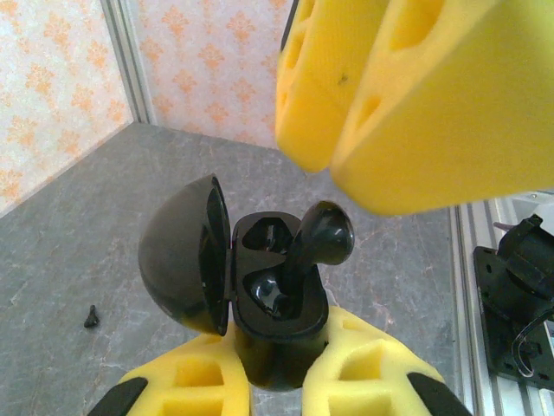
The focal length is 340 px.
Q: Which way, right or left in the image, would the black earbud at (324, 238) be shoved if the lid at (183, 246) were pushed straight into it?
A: Right.
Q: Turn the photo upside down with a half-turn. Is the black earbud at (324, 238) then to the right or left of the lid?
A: Left.
